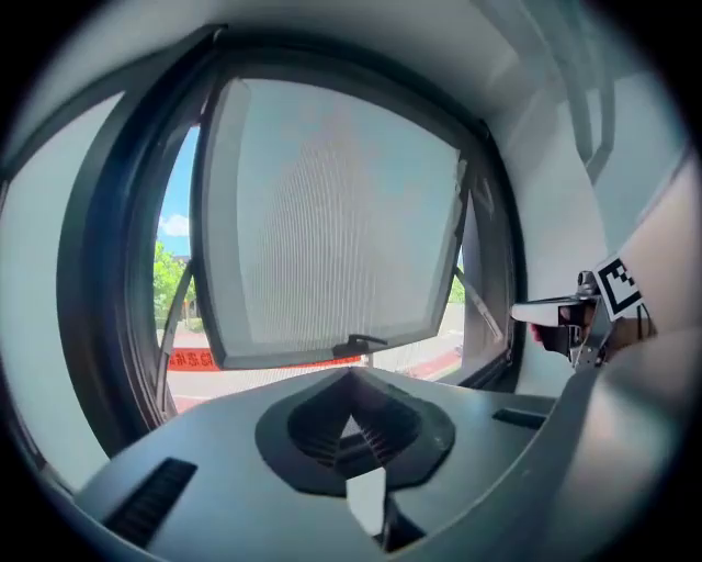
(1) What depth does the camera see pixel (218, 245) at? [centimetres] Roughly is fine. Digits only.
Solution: 33
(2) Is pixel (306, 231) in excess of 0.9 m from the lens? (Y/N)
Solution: N
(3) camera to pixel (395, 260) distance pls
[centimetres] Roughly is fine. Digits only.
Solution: 52
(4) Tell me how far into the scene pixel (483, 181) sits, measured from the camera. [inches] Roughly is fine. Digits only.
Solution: 18
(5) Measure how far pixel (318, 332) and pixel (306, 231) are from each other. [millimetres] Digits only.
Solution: 298
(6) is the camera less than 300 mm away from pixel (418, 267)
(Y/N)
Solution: N
